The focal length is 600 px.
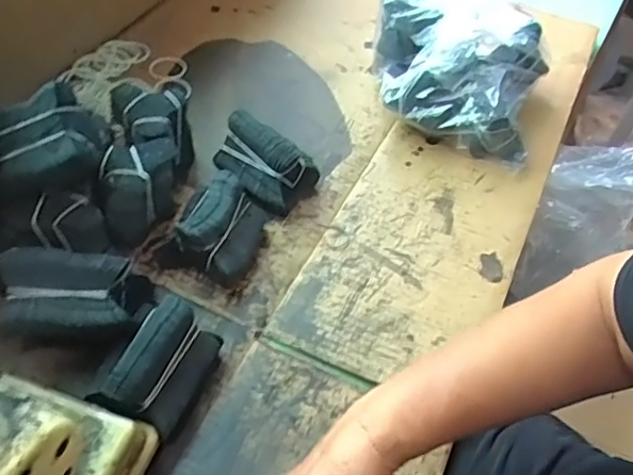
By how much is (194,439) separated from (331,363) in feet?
0.424

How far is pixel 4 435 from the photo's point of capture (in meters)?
0.315

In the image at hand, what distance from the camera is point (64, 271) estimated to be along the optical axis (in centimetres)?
51.2

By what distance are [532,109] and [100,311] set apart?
0.571 meters

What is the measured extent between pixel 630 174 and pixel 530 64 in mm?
181

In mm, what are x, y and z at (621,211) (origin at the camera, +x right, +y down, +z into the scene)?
(389, -33, 730)

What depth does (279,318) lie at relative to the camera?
56.8 centimetres

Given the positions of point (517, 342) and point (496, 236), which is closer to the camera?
point (517, 342)

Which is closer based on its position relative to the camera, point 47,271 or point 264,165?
point 47,271

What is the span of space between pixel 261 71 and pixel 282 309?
1.159 feet

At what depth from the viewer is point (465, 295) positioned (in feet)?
1.897

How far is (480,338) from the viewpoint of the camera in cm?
40.2

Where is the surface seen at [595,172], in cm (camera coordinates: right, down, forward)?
(33.6, -7.9, 69.4)

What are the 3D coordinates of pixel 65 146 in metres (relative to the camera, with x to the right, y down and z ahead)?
(-0.194, -0.072, 0.497)

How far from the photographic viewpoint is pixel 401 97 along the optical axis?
2.252ft

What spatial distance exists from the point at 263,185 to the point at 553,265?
1.286ft

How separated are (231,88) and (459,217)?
0.326 metres

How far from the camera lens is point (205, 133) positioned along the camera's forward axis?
702 millimetres

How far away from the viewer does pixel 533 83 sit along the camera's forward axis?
2.377ft

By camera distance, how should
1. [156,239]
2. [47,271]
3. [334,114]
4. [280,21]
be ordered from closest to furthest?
[47,271] → [156,239] → [334,114] → [280,21]

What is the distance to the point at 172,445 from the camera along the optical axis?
50.3 cm

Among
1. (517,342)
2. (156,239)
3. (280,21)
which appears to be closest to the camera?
(517,342)

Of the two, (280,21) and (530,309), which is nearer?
(530,309)
